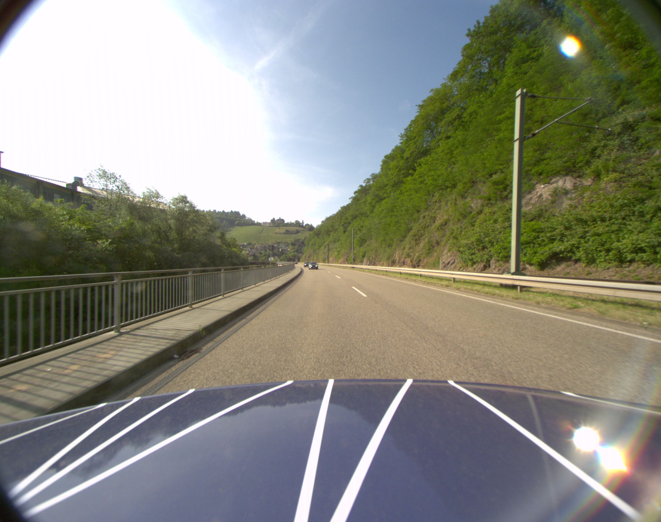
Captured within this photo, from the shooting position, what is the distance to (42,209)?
19.4 metres

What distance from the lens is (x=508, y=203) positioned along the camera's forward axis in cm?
2075

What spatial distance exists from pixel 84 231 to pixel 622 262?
41498mm

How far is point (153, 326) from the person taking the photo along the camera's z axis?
5.62m

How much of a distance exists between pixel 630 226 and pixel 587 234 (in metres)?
2.01

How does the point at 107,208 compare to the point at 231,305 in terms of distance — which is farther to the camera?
the point at 107,208

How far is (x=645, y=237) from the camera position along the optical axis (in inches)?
405

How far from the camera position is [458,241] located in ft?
84.7

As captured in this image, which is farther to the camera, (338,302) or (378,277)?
(378,277)

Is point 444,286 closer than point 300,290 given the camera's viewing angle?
Yes

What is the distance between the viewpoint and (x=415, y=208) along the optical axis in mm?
37703

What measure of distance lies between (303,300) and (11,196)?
88.3 ft

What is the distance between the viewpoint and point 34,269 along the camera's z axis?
1551 centimetres

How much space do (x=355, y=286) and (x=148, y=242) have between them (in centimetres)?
2821

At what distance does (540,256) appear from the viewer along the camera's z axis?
1485cm

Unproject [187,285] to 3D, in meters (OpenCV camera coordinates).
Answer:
(-4.33, 0.67, 6.98)

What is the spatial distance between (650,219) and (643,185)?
2.50 m

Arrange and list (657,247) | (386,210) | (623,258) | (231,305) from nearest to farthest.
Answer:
(231,305)
(657,247)
(623,258)
(386,210)

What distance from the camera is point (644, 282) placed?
9.84m

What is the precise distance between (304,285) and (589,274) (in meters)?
16.1

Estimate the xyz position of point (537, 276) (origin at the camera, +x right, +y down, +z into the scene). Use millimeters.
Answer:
(12906, 841, 14541)

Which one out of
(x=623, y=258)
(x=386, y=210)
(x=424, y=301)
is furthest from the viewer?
(x=386, y=210)

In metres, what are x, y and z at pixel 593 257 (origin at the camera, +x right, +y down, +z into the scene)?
(13.72, -0.33, 12.16)
